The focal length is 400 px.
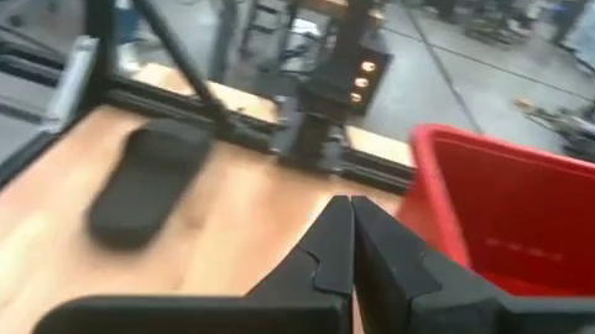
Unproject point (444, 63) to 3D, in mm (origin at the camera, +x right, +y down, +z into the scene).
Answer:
(1652, -1160, 4432)

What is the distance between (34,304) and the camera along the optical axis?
389mm

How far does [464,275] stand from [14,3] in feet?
11.104

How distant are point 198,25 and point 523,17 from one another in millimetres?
4211

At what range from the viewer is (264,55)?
2872 mm

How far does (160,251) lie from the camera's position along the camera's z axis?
47.7cm

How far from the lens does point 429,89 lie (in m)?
3.776

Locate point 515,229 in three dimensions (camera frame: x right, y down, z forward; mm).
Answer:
(295, 85, 538)

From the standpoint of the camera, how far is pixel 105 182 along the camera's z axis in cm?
49.5

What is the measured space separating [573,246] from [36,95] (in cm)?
82.3

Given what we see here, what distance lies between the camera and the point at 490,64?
188.98 inches

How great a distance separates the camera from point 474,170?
495mm

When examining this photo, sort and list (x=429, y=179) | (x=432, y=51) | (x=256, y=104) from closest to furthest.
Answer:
(x=429, y=179)
(x=256, y=104)
(x=432, y=51)

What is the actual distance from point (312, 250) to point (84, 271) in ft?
1.412

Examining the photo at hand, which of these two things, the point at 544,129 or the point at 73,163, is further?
the point at 544,129

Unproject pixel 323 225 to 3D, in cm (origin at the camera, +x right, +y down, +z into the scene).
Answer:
(0.6, 1.3, 8.7)

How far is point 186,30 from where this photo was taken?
121.64 inches

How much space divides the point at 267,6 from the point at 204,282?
11.379ft

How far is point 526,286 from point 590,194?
0.163 metres

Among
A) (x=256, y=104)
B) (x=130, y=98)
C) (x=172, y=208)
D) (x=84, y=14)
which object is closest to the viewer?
(x=172, y=208)

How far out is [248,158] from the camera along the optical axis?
668mm

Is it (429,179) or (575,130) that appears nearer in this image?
(429,179)
